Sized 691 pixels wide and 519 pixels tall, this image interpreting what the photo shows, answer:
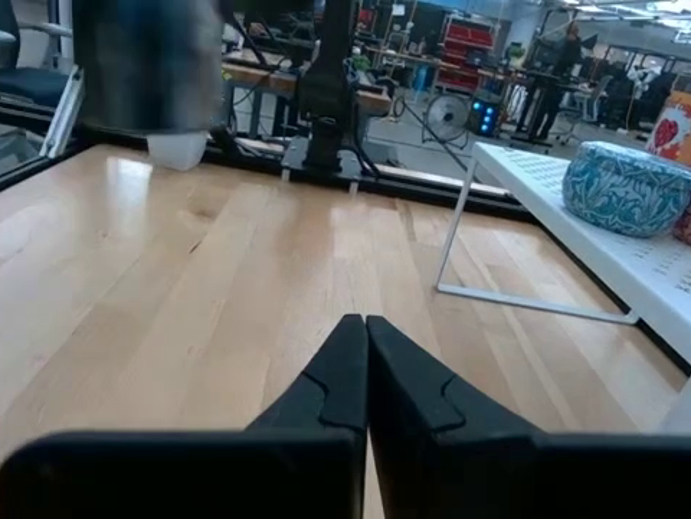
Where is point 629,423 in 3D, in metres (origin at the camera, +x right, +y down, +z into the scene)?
(0.216, 0.124, 0.363)

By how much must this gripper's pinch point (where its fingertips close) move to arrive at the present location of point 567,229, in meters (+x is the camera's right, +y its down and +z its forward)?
(0.117, -0.034, 0.151)

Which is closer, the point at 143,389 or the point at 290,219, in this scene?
the point at 143,389

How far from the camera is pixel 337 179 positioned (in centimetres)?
71.4

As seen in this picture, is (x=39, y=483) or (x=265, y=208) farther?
(x=265, y=208)

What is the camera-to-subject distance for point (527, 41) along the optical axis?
11.978 feet

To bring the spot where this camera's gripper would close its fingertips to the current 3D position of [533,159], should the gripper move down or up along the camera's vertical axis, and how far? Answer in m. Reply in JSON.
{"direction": "up", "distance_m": 0.105}

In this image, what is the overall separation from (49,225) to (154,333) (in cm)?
20.6

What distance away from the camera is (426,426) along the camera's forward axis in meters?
0.062

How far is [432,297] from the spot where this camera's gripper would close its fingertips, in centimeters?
37.3

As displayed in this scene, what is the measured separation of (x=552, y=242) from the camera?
69.9 centimetres

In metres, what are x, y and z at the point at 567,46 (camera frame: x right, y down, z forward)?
(1.717, -1.643, 3.654)

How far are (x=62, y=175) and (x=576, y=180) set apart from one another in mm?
564

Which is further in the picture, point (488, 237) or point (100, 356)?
point (488, 237)

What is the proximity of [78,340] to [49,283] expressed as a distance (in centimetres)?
8.2

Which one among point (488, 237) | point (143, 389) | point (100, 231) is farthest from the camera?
point (488, 237)

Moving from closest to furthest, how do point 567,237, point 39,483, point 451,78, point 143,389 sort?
point 39,483 → point 567,237 → point 143,389 → point 451,78

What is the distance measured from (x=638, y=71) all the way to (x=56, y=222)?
4.360m

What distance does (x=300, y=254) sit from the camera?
497 millimetres

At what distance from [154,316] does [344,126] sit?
0.445 m

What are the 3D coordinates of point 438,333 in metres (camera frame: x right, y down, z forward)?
(0.082, 0.066, 0.418)

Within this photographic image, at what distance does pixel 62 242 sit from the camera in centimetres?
41.9

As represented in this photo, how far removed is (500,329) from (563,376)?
0.069 meters

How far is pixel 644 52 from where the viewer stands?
11.926 ft

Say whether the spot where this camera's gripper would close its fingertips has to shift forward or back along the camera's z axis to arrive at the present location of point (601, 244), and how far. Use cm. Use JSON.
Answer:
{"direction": "forward", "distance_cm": 12.7}

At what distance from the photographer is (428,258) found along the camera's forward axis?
1.834ft

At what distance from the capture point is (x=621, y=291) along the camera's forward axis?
213 mm
